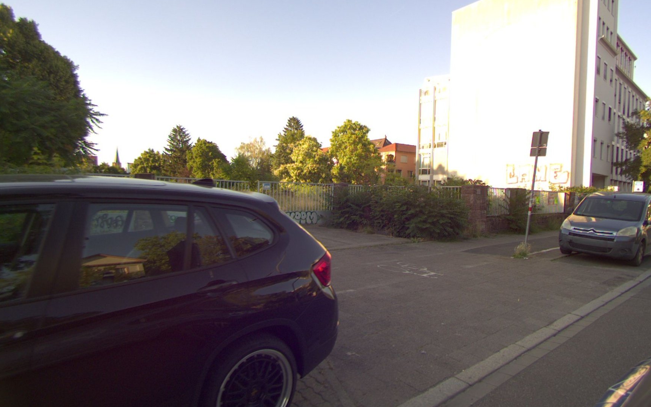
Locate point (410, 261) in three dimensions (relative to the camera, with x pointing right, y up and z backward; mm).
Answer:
(1838, -1201, -8071)

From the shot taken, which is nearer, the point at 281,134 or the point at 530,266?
the point at 530,266

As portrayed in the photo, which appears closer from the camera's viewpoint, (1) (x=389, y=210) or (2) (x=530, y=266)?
(2) (x=530, y=266)

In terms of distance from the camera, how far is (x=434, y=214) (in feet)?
38.8

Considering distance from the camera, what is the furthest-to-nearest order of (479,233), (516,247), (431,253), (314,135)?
1. (314,135)
2. (479,233)
3. (516,247)
4. (431,253)

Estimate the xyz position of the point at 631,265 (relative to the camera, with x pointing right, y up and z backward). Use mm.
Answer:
(7259, -1408, -8991)

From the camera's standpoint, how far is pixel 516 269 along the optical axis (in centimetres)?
768

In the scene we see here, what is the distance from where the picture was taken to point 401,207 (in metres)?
12.1

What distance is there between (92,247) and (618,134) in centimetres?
5417

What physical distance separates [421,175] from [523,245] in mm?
46306

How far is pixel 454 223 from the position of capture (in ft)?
39.5

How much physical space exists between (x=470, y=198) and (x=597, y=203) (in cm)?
367

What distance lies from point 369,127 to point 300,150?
50.4 ft

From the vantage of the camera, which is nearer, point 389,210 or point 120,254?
point 120,254

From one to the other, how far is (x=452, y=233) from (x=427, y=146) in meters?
45.2

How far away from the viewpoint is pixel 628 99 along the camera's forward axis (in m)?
46.3

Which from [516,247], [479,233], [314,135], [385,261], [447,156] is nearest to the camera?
[385,261]

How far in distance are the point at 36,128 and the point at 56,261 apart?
11.2 m

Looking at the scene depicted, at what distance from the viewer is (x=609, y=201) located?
40.9 feet

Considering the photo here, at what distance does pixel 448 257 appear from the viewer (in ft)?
29.1

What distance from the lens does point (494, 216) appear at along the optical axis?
14384 millimetres

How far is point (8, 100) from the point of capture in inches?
451

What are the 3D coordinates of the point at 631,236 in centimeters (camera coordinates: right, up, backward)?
(729, -75, -904)
